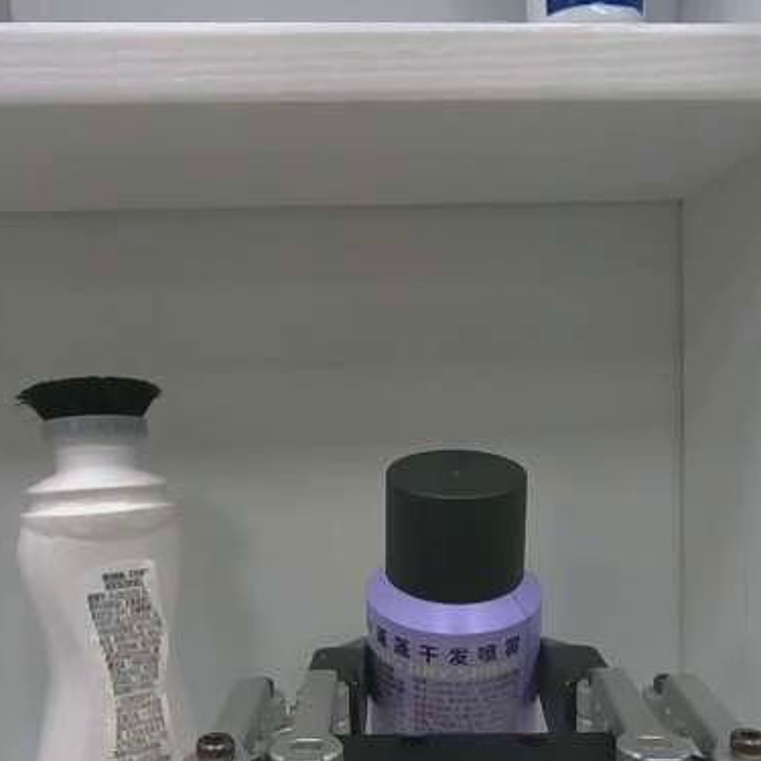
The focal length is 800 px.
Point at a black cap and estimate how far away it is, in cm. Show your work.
Pixel: (82, 394)
Opposite edges: (19, 400), (159, 393)
Span in pixels = sqrt((159 - 19)^2 + (400 - 393)^2) = 140 px
Actual span: about 3.4 cm
Depth = focal length * actual span / span in pixels = 800 * 3.4 / 140 = 19.4 cm
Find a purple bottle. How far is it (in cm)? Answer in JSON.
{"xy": [453, 603], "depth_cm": 19.9}
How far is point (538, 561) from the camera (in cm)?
27.7
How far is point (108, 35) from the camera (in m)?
0.162
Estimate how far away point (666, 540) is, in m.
0.281
